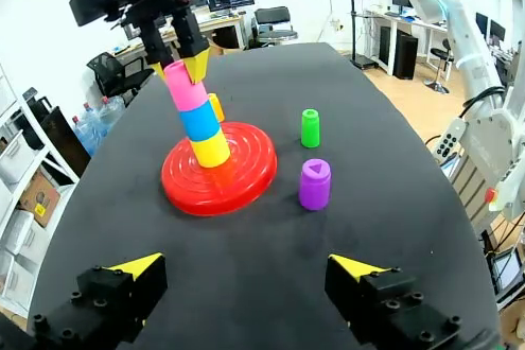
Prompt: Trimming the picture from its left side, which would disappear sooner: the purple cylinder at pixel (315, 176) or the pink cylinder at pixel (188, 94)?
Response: the pink cylinder

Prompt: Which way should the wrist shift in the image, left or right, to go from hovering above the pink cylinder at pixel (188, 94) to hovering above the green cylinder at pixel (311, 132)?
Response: right

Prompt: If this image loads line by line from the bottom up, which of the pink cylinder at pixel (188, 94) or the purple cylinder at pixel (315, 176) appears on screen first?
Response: the purple cylinder

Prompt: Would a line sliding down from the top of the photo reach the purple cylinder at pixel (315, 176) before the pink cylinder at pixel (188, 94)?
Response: no

